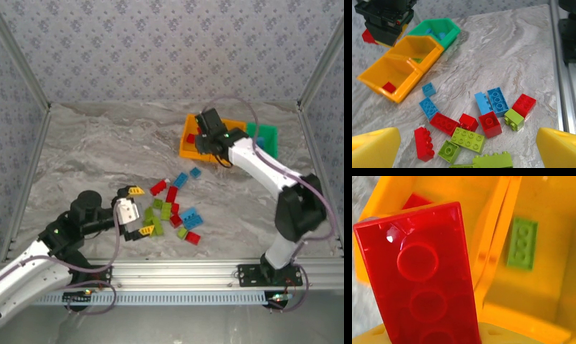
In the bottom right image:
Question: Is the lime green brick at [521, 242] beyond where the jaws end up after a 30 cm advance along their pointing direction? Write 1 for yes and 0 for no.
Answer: 0

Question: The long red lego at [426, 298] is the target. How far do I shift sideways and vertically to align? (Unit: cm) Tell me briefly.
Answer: 0.4 cm left and 3.2 cm up, roughly.

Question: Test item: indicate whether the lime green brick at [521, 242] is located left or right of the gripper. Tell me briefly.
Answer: Should be right.

